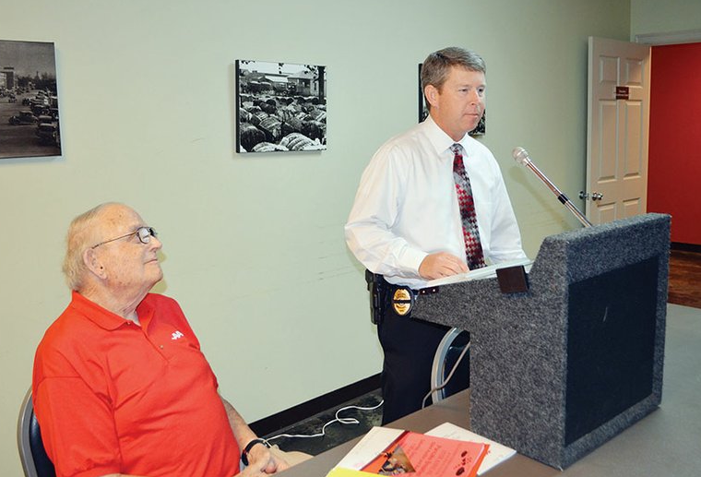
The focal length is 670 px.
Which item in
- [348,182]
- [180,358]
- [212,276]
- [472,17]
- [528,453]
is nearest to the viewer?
[528,453]

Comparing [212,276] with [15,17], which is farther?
[212,276]

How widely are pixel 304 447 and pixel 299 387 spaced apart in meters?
0.35

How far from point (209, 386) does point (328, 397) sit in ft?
6.47

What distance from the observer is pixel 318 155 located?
132 inches

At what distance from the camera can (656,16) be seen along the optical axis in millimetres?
5355

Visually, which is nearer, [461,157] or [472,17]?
[461,157]

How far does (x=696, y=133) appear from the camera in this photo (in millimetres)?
7401

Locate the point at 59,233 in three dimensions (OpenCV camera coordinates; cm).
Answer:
(-109, -2, 251)

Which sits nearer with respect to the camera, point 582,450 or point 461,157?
point 582,450

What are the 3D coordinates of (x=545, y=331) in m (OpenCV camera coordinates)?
(0.32, 0.15, 1.08)

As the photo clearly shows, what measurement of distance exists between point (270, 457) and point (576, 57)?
14.1ft

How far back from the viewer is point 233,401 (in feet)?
10.2

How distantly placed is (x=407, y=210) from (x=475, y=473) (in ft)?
3.93

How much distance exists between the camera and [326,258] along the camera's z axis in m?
3.45

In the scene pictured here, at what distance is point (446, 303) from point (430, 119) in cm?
117

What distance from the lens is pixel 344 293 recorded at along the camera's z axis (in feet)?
11.7

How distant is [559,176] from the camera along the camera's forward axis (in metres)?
4.94

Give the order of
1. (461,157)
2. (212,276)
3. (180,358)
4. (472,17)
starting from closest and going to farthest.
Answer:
(180,358) < (461,157) < (212,276) < (472,17)

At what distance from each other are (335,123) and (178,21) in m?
0.95

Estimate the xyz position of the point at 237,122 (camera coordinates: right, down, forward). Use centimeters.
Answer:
(-50, -52, 297)

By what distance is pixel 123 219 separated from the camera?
1.61 meters

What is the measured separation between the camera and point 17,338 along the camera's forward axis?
245 centimetres
